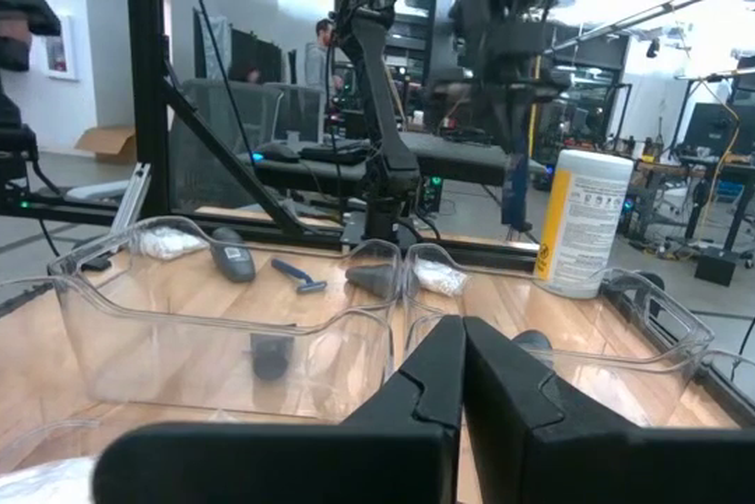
Q: What's the yellow-and-white cylinder's width? No need to be exact. Tell me briefly.
A: Roughly 4 inches.
Q: What's your best estimate of how long the yellow-and-white cylinder is? No need to be exact. Tell me briefly.
A: 8 inches.
Q: Estimate how far from the lens the yellow-and-white cylinder is. No need to be exact. Answer in a sentence.
A: The depth is 25 inches.
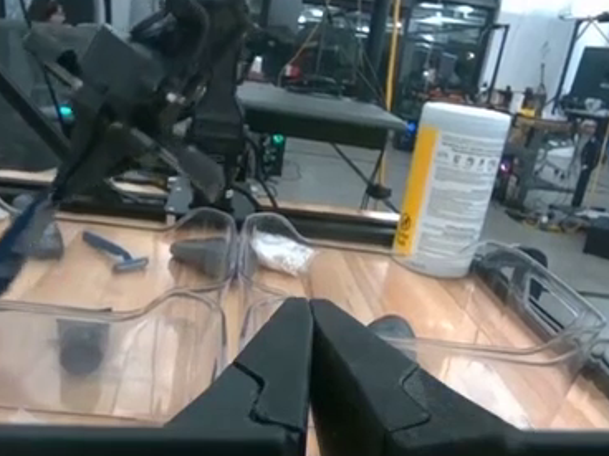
Q: Estimate how far from the lens the yellow-and-white cylinder is. No need to be exact. Answer in a sentence.
A: The depth is 25 inches.
